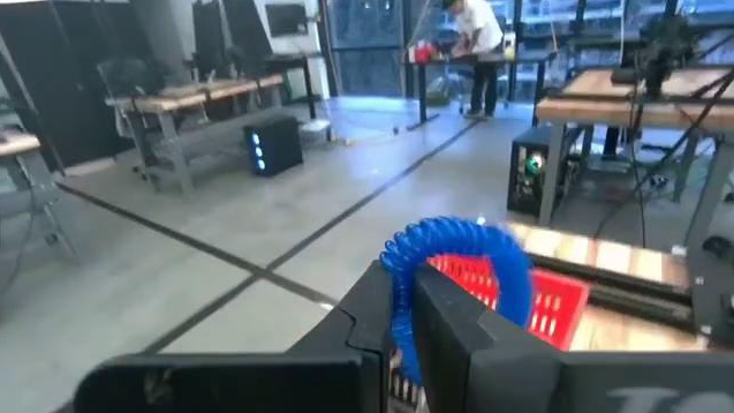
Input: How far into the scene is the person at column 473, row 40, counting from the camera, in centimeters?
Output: 363.0cm
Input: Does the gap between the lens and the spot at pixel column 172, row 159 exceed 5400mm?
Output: no
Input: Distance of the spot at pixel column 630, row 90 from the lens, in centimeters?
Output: 155.8cm
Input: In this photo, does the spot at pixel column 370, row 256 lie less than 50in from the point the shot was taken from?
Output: no
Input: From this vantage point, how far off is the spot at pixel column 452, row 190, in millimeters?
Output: 2858mm
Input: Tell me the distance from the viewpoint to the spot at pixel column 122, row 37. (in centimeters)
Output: 369.9cm
